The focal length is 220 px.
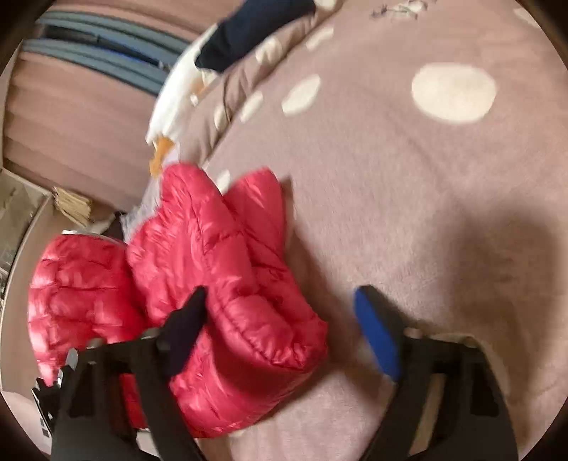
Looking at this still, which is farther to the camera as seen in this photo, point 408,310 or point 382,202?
point 382,202

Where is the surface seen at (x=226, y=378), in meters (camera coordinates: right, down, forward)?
(-0.029, 0.072, 0.087)

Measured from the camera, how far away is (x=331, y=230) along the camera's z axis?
0.525 ft

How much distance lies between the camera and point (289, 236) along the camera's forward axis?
0.193 m

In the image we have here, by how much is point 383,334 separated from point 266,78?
0.513 metres

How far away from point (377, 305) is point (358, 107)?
6.82 inches

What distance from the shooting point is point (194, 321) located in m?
0.089

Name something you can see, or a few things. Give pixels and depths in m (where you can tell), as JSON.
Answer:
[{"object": "dark navy garment", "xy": [245, 27]}, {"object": "pinkish-brown bedspread", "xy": [408, 184], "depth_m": 0.121}]

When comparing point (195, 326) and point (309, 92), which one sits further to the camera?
point (309, 92)

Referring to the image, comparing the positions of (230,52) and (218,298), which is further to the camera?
(230,52)

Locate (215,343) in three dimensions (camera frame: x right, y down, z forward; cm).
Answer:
(-3.5, 5.6, 9.5)

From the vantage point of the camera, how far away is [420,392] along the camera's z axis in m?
0.040

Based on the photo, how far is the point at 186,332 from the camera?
81 millimetres

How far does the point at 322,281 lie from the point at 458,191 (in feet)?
0.362

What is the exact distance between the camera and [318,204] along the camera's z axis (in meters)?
0.178

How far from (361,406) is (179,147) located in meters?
0.626

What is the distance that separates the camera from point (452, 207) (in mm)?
96

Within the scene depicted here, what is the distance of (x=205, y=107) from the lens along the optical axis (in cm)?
42.9
